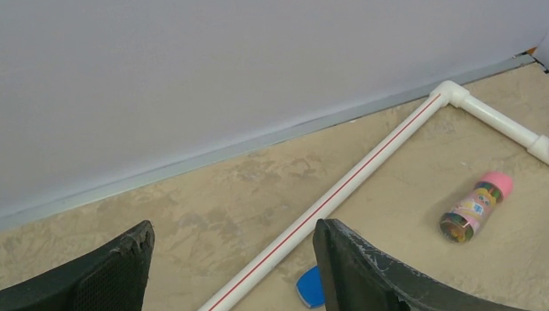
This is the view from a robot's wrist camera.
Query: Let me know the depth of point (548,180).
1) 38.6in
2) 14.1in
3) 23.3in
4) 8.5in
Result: 3) 23.3in
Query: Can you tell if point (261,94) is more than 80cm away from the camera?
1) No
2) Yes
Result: 1) No
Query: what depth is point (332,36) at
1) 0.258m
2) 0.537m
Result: 2) 0.537m
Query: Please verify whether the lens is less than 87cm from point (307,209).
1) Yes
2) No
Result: 1) Yes
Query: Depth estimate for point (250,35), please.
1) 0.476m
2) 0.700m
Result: 1) 0.476m
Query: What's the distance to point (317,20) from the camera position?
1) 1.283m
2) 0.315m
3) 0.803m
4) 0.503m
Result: 4) 0.503m
